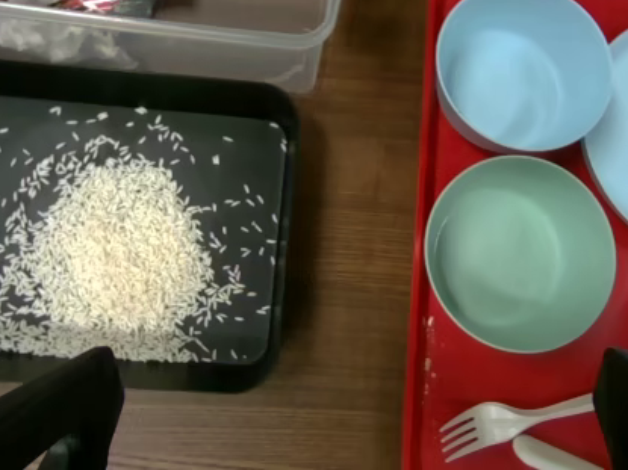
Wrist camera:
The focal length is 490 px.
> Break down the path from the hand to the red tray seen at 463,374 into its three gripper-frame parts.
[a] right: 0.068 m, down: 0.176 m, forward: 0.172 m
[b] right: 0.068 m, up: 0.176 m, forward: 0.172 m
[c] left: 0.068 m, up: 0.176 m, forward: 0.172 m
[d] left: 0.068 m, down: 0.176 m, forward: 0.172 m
a
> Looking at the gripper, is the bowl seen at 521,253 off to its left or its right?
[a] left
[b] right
b
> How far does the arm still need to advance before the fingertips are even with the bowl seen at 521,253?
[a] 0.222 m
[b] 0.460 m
a
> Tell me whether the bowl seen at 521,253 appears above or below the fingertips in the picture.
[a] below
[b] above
b
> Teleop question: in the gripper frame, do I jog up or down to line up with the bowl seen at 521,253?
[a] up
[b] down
b
